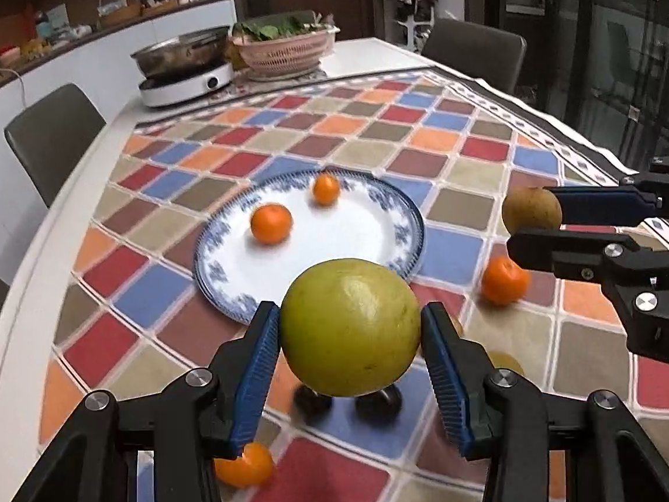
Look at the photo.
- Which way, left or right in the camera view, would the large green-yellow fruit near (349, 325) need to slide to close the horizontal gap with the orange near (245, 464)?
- Left
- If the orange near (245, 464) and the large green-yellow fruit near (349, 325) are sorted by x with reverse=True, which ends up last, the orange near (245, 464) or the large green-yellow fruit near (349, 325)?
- The orange
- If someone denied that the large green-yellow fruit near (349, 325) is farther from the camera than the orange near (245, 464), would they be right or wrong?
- Right
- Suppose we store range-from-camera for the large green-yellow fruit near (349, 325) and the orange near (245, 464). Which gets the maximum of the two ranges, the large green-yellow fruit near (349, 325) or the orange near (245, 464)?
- The orange
